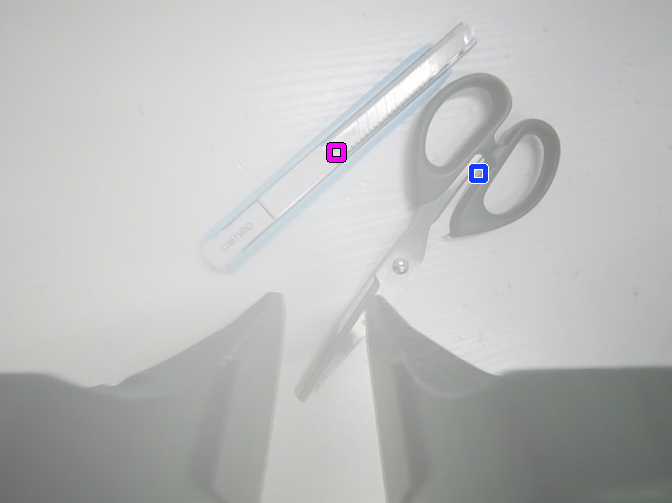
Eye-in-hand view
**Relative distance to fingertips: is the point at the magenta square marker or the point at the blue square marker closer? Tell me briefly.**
The point at the magenta square marker is the nearer one.

